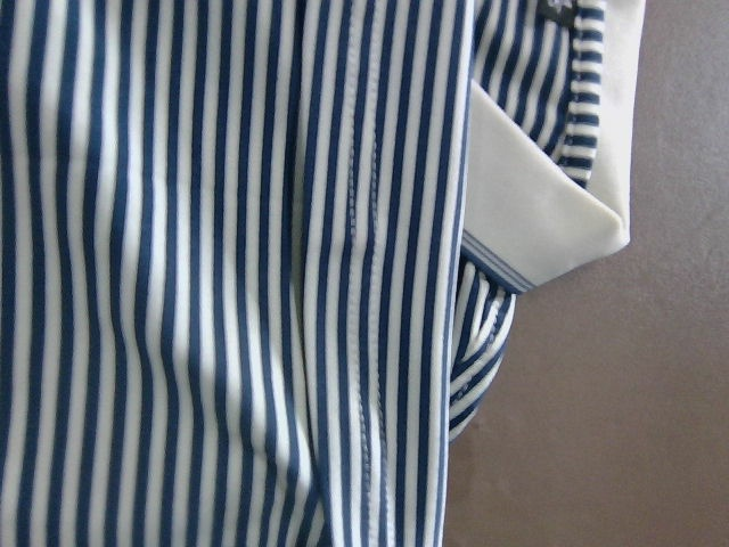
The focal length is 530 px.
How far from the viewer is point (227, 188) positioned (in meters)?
0.140

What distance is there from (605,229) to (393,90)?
0.251 feet

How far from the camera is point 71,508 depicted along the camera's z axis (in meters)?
0.128

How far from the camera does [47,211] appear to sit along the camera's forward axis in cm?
12.3

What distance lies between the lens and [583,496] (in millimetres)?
185

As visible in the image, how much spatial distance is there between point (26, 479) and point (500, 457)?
0.442ft

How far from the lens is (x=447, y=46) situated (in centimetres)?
14.3

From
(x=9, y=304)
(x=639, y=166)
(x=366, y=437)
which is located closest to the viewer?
(x=9, y=304)

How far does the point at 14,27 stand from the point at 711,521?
0.906 feet

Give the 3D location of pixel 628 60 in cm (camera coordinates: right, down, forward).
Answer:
(8.5, -6.9, 17.1)

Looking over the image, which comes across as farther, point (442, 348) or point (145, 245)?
point (442, 348)

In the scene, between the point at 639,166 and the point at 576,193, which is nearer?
the point at 576,193

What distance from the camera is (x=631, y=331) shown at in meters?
0.188

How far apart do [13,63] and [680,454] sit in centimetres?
24.2

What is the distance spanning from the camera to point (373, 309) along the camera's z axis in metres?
0.145

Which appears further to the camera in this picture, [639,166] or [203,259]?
[639,166]

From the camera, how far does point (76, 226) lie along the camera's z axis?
4.88 inches

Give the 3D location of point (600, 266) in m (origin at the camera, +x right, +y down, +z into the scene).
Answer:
(0.081, -0.002, 0.182)

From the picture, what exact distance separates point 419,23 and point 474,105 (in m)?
0.028

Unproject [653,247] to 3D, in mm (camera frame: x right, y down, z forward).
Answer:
(103, -9, 189)

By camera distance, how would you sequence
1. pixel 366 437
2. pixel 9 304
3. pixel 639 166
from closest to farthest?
1. pixel 9 304
2. pixel 366 437
3. pixel 639 166

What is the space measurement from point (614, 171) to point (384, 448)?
112 millimetres

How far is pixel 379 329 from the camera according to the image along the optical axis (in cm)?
14.6
